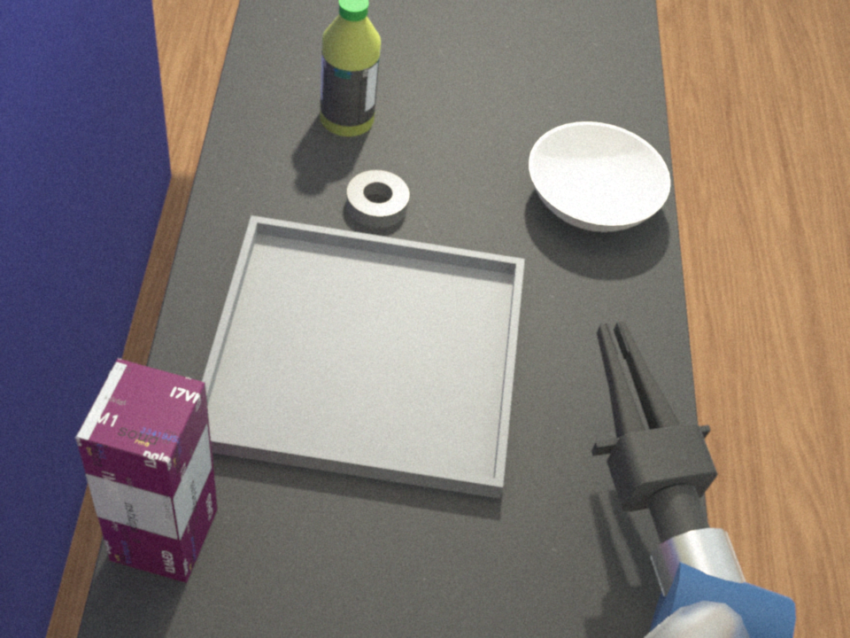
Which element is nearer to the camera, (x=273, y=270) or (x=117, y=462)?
(x=117, y=462)

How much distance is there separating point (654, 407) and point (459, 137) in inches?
18.31

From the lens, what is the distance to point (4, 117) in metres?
1.280

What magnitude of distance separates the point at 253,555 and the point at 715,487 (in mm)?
1180

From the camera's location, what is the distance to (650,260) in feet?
4.002

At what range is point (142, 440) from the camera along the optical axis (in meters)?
0.805

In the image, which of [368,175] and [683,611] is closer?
[683,611]

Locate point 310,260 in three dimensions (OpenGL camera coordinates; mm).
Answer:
(-117, 59, -1171)

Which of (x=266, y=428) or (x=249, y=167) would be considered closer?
(x=266, y=428)

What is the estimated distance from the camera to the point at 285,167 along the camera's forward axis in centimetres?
125.1

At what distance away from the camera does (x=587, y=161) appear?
1286 mm

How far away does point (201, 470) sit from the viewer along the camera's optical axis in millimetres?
899

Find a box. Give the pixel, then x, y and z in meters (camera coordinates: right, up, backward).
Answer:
(150, 468), at (-0.193, -0.105, -0.808)

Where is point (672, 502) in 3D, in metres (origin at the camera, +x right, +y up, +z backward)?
(0.196, -0.146, -0.912)

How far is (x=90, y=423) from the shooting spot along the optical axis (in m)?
0.809

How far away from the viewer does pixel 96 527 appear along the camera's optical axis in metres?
1.807

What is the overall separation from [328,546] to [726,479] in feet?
3.796

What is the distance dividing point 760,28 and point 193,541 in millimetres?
2238
